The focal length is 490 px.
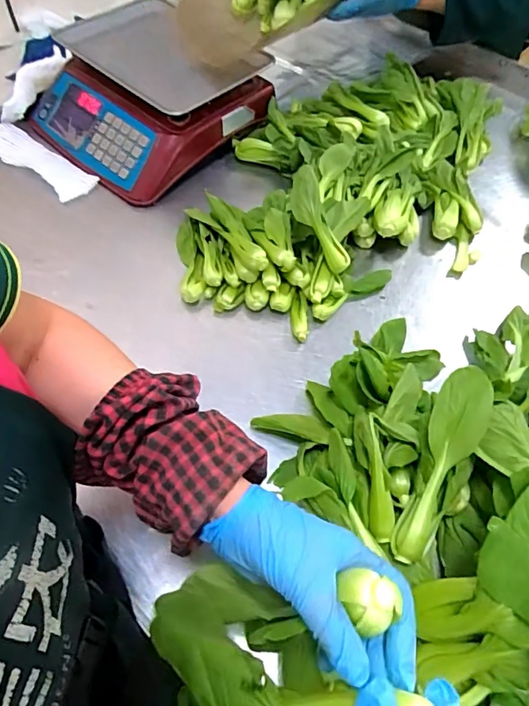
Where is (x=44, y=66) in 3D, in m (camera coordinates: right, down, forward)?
(-0.409, -0.533, 0.890)

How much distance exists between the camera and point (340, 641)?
29.3 centimetres

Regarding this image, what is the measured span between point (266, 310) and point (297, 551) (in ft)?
1.44

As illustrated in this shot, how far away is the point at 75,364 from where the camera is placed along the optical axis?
15.13 inches

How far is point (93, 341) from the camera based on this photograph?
399 millimetres

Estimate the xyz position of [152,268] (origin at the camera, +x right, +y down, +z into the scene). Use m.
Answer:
(-0.169, -0.126, 0.727)

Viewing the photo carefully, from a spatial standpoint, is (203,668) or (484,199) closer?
(203,668)

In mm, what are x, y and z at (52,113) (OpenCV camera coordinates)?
(-381, -429, 860)

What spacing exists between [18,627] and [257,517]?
14.5 centimetres

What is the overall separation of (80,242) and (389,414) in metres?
0.54

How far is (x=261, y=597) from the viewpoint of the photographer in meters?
0.38

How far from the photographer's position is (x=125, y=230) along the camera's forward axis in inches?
30.26

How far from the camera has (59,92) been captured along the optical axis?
85.9cm

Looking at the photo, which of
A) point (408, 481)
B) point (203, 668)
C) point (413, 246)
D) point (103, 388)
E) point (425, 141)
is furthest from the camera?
point (425, 141)

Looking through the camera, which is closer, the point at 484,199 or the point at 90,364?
the point at 90,364

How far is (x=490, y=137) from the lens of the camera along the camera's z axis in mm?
858

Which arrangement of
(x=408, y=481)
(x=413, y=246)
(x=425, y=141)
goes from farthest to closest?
1. (x=425, y=141)
2. (x=413, y=246)
3. (x=408, y=481)

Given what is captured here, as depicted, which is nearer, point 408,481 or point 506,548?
point 506,548

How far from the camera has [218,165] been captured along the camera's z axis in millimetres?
849

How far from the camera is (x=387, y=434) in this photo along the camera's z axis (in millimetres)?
514

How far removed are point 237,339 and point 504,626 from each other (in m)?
0.44

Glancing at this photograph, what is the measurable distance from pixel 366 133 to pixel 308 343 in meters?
0.42
